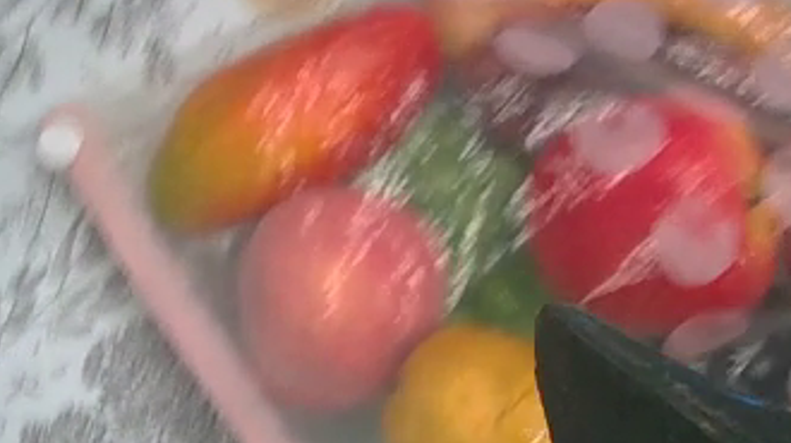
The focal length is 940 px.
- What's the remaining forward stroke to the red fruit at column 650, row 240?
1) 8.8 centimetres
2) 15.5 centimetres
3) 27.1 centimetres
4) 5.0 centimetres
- 1) 8.8 centimetres
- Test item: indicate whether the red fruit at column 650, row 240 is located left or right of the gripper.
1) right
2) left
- 1) right
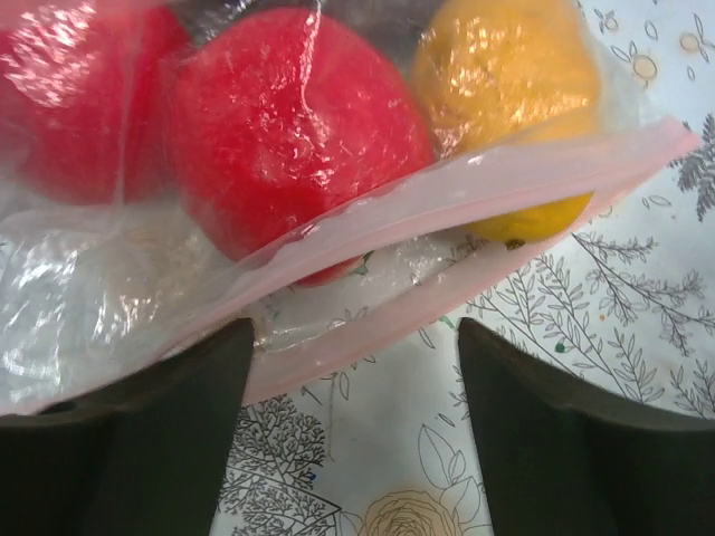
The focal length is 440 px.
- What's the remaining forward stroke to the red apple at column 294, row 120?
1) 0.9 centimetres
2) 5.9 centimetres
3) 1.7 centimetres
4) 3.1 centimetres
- 4) 3.1 centimetres
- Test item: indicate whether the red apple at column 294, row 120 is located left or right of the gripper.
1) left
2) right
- 1) left
